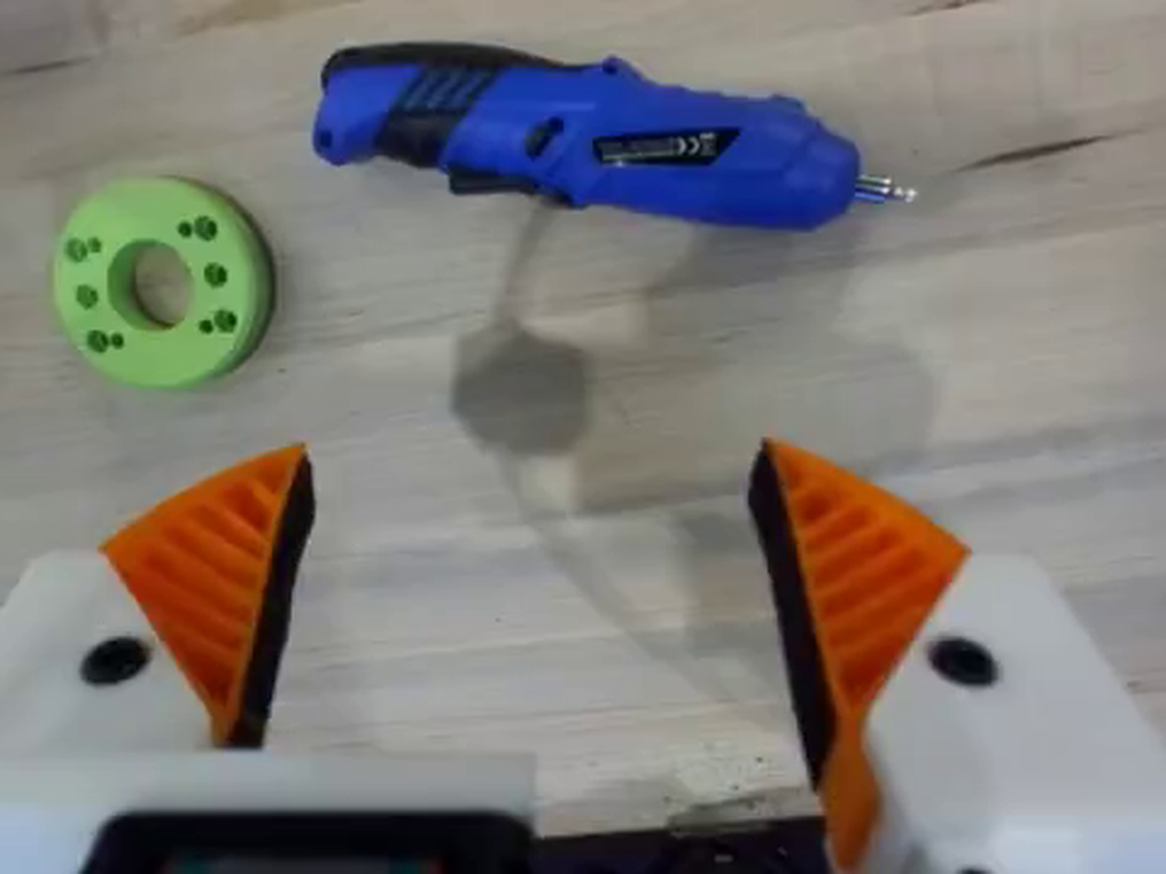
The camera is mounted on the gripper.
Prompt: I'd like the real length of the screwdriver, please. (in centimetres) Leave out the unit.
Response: 19.8

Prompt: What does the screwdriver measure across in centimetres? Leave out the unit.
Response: 5.2

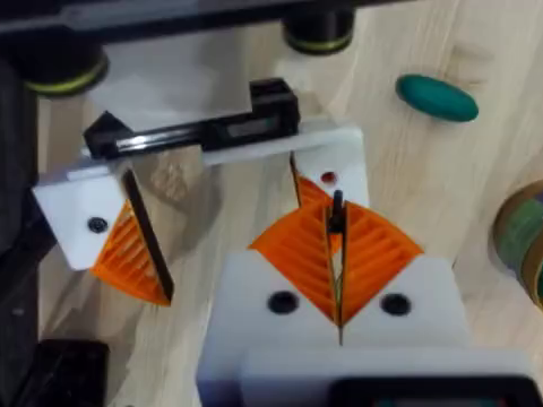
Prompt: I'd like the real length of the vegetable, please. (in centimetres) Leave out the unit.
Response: 8.9

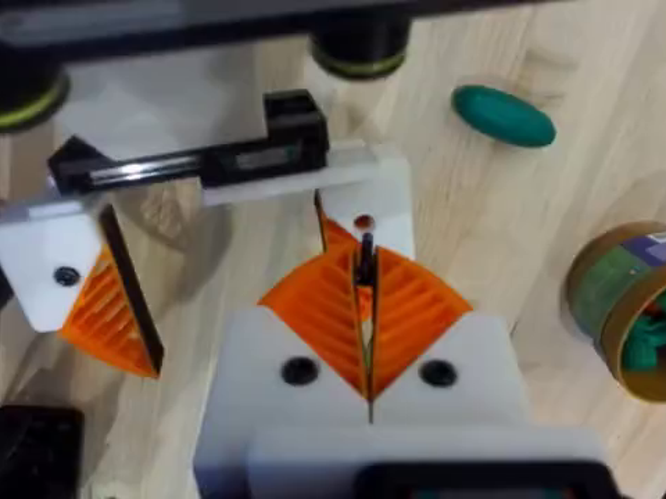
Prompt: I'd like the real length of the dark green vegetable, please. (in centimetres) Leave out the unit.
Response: 8.9

